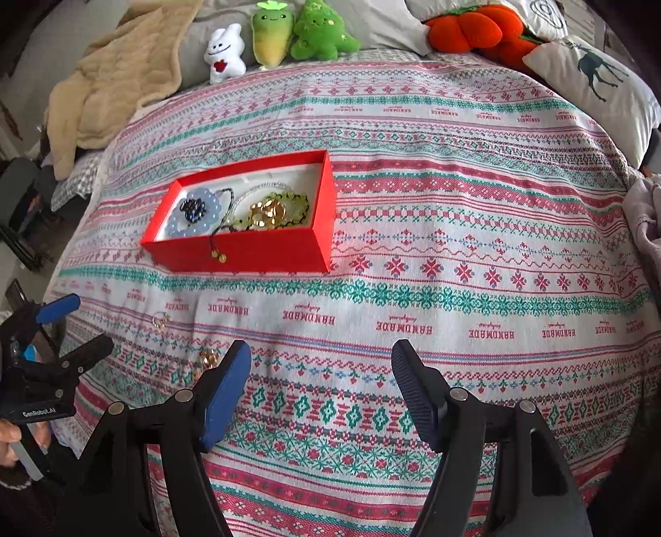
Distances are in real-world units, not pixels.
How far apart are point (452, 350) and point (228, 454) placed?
178 millimetres

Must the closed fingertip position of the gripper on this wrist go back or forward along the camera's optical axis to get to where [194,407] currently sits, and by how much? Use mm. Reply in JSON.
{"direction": "back", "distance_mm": 61}

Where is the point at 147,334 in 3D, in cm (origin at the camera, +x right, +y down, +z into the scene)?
(-18.3, 5.8, 21.3)

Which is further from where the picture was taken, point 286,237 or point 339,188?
point 339,188

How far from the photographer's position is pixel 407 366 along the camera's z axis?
0.090m

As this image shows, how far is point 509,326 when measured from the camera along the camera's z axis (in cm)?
15.7

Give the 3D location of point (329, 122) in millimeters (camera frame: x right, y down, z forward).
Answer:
(8, -220, 309)

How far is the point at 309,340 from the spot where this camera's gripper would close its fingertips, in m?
0.057

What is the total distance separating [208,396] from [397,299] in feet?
0.497

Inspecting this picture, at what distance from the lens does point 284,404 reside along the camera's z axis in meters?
0.163

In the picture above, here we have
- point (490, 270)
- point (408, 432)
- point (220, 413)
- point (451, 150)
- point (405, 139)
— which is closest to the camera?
point (220, 413)

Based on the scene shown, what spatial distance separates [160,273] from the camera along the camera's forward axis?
24.9 centimetres

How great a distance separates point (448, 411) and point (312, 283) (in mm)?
150

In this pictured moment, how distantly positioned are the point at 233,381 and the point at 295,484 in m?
0.108

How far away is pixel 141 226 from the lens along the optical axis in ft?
0.896

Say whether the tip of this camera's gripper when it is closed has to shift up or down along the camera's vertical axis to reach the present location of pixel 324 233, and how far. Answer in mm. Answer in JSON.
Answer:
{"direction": "up", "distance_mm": 71}

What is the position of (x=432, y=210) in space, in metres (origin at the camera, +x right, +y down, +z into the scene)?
(0.100, -0.062, 0.211)

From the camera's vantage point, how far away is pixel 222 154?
316 millimetres

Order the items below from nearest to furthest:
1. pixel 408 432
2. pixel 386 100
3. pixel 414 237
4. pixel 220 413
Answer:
pixel 220 413 → pixel 408 432 → pixel 414 237 → pixel 386 100

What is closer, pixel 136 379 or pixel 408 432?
pixel 408 432

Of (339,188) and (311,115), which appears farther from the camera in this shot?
(311,115)

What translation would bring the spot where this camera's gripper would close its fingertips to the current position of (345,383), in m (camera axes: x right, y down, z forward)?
(0.014, 0.038, 0.039)

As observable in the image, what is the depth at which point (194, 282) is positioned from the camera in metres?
0.229

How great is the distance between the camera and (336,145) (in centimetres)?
27.1

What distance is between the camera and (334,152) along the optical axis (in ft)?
0.877

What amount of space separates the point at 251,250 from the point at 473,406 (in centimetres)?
17.9

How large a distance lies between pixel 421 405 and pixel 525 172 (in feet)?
1.013
